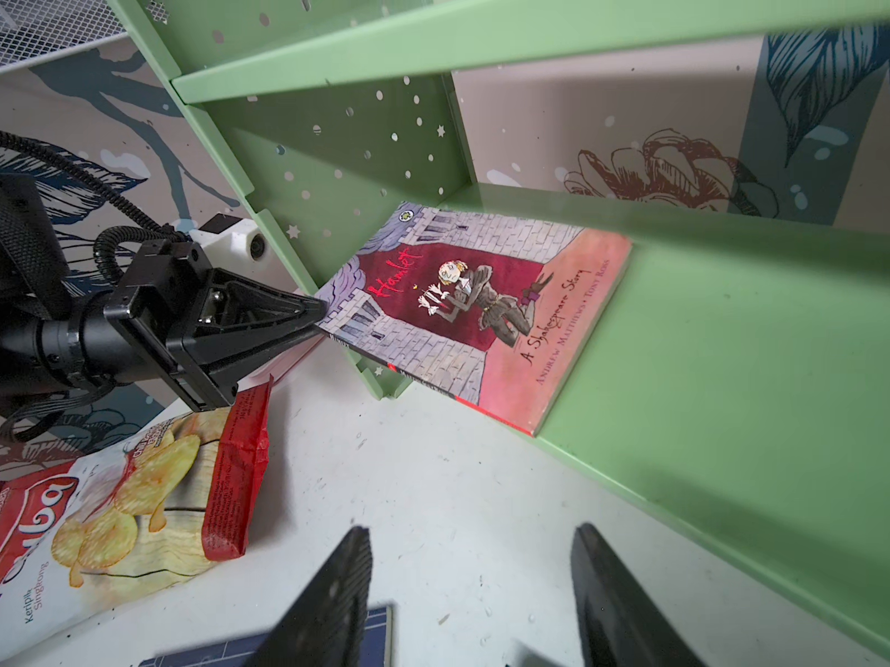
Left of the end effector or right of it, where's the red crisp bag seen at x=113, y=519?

Left.

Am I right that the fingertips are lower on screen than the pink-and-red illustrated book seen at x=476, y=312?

Yes.

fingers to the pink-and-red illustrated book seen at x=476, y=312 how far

15 cm.

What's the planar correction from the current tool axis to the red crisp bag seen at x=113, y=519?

Left: 28 cm, down: 17 cm.

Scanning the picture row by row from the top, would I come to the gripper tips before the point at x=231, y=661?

Yes.

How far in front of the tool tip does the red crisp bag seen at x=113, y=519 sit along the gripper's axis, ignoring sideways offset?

14 cm.

